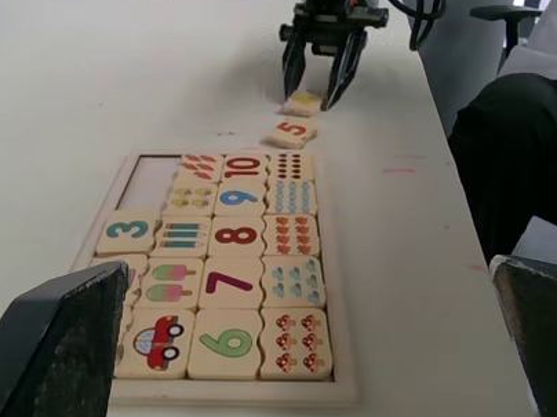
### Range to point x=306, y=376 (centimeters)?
21.1 centimeters

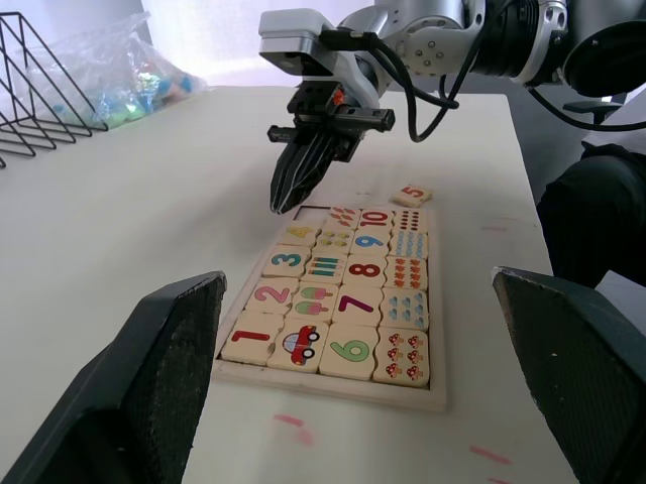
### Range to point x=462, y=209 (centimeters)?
35.8 centimeters

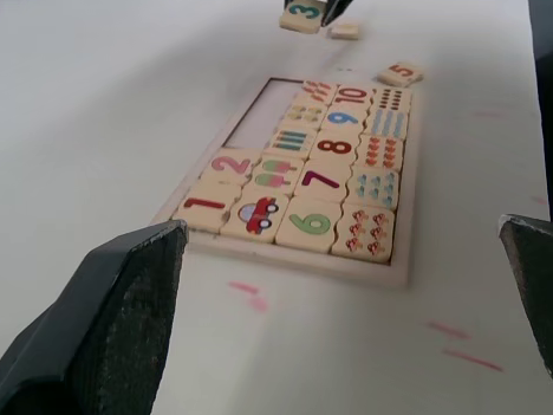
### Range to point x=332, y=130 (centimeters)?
30.8 centimeters

